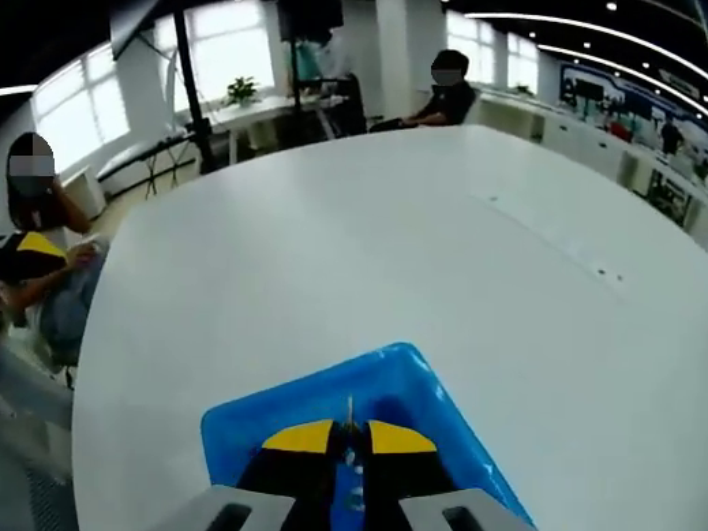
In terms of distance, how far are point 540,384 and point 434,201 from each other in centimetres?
29.5

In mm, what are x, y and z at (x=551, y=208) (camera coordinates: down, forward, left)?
(-100, 393, -330)

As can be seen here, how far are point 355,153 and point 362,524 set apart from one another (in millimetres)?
627

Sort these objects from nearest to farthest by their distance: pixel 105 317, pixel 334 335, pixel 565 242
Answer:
pixel 334 335 → pixel 105 317 → pixel 565 242

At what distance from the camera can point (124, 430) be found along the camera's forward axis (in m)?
0.147

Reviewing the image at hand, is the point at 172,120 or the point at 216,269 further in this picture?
the point at 172,120

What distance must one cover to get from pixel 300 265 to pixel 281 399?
181 millimetres

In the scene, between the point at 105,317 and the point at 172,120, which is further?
the point at 172,120

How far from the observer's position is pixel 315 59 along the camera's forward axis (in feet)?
4.660

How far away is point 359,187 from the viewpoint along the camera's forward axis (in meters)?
0.450

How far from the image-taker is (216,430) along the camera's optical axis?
4.51 inches

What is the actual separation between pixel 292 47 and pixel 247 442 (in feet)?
6.133

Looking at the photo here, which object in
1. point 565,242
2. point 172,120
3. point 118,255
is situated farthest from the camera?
point 172,120

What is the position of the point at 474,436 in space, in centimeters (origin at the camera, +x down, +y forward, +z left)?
(7.7, 10.6, -5.5)

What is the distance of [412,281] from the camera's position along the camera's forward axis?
27.0cm

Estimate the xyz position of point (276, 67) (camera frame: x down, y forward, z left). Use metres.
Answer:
(-2.828, 3.284, 1.075)

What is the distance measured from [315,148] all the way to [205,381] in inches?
24.29

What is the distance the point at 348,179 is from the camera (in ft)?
1.572

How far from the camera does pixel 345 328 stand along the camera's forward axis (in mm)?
230

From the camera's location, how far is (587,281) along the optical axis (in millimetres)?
253

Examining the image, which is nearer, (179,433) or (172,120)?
(179,433)

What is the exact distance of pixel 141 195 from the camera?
9.103 feet

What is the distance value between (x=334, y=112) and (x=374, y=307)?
2.313m
